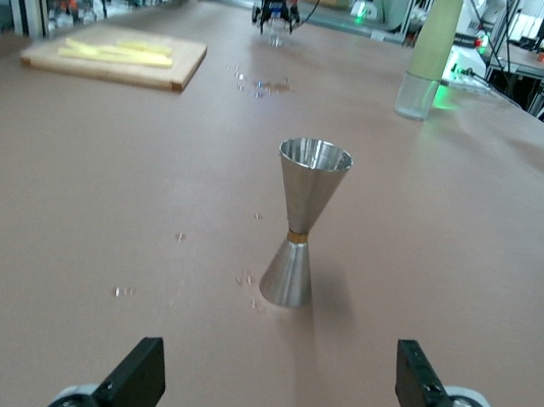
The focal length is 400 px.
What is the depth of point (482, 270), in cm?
38.4
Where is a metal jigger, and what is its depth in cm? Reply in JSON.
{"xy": [311, 182], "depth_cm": 23.5}
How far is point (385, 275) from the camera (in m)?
0.346
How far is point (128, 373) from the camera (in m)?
0.121
